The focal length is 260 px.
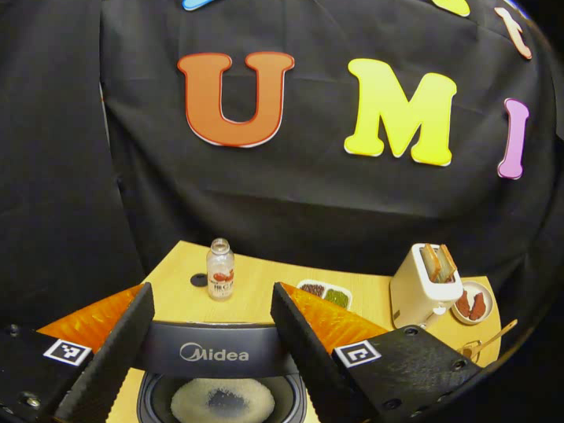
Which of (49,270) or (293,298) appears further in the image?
(49,270)

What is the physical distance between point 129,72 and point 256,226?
0.643m

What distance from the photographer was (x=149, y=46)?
48.2 centimetres

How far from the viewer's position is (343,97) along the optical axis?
0.564m

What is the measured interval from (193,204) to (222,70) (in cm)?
44.8

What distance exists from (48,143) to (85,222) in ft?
1.011

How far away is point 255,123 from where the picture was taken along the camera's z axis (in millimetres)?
609

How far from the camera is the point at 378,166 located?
2.129 feet

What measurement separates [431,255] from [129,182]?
89.6 centimetres

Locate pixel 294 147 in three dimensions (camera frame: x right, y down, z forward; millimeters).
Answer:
(37, -187, 637)

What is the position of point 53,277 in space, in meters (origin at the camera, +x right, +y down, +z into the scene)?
(-0.701, 0.275, 0.532)

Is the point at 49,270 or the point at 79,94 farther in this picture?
the point at 49,270

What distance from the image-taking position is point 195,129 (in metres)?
0.618

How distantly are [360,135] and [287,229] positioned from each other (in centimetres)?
36.4

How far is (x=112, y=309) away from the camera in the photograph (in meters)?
0.094

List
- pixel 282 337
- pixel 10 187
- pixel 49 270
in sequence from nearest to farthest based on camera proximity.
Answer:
pixel 282 337
pixel 10 187
pixel 49 270

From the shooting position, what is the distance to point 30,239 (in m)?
0.437

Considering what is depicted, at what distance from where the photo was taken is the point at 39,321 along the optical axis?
19.15 inches

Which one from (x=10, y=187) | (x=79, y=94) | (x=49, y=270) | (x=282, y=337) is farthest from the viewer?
(x=49, y=270)

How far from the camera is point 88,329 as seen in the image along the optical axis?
0.073 m

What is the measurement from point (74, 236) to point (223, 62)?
2.417 ft

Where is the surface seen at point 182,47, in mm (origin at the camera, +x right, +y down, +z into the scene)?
(-243, -502, 499)
